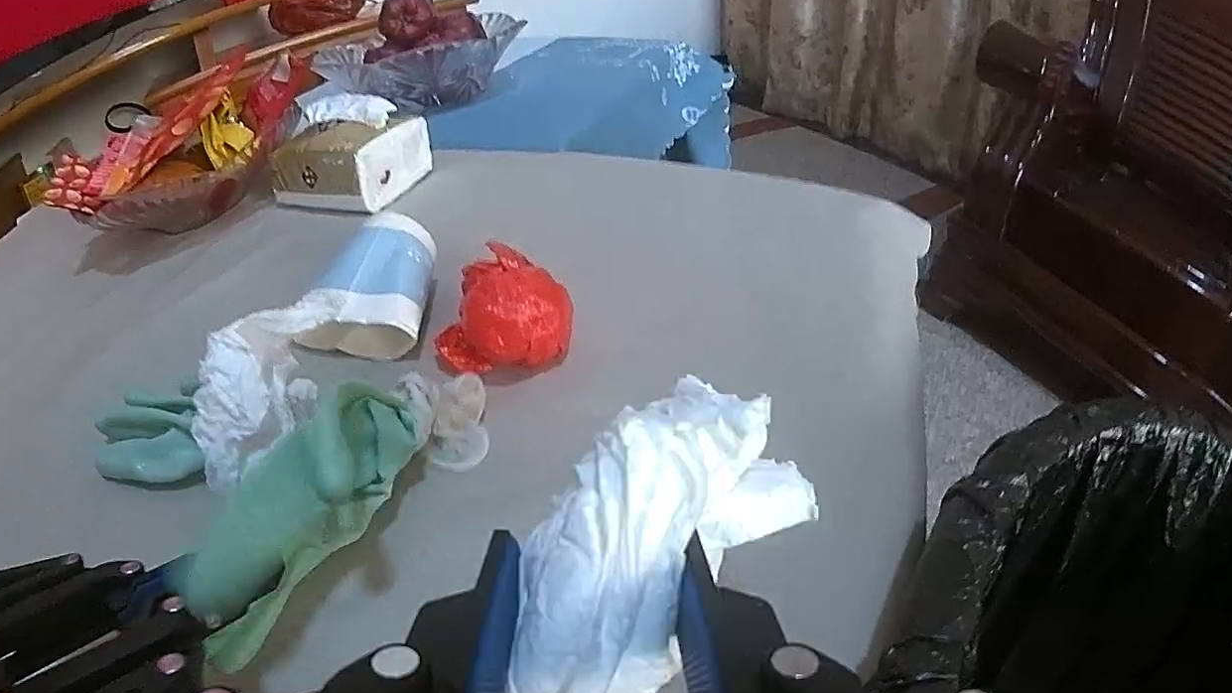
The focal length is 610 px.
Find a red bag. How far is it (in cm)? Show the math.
Pixel: (517, 313)
Endpoints: (461, 301), (569, 342)
Size in pixels = √((569 - 461)² + (342 - 301)²) = 116 px
Physical size ≈ 5.3 cm
Depth = focal length × physical size / size in pixels = 610 × 5.3 / 116 = 27.9 cm
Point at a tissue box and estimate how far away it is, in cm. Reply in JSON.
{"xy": [335, 165], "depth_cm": 41.3}
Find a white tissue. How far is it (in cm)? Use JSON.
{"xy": [677, 465], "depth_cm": 12.4}
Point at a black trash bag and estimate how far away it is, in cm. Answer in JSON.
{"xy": [1063, 586], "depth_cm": 23.4}
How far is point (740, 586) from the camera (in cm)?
20.0
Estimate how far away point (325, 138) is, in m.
0.418
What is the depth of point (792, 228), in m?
0.380
